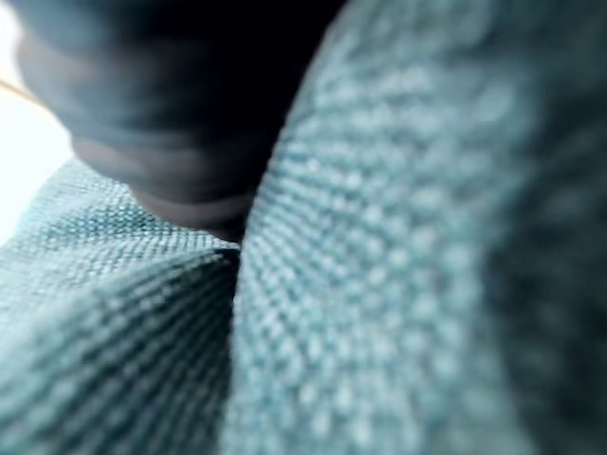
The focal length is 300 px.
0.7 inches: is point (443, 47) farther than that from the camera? yes
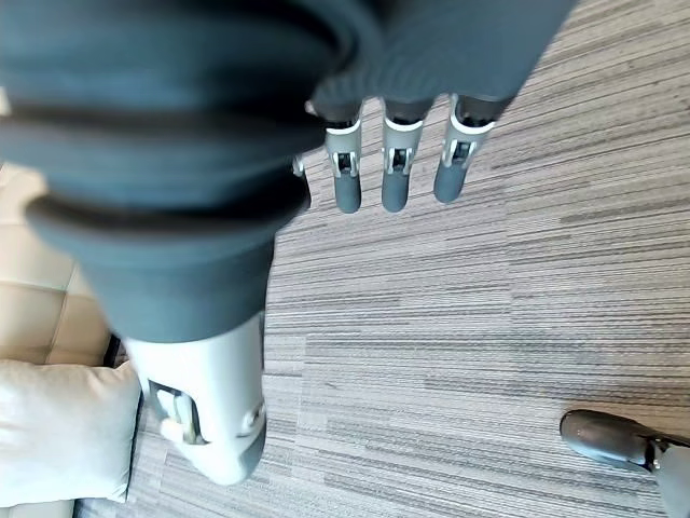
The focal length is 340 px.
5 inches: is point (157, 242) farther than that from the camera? no
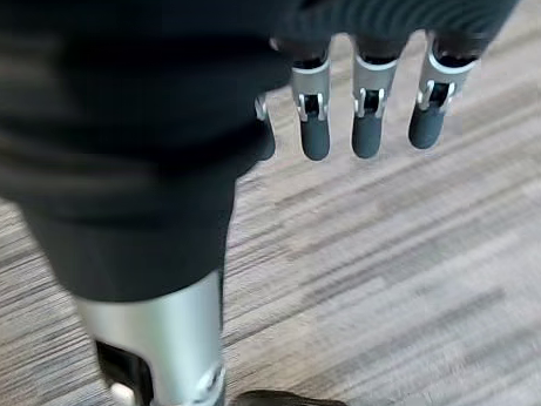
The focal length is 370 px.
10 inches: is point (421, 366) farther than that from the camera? yes
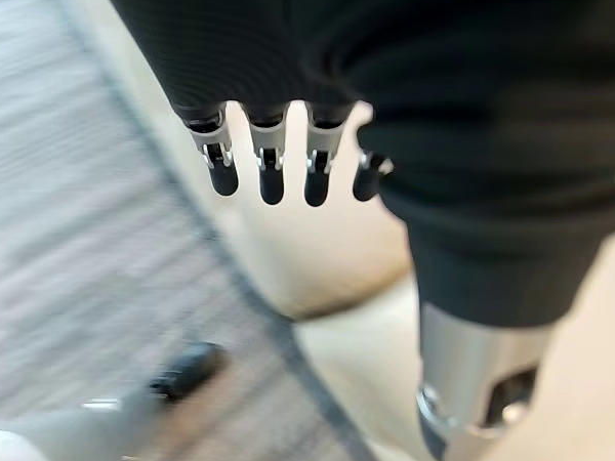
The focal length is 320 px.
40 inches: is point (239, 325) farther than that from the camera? no
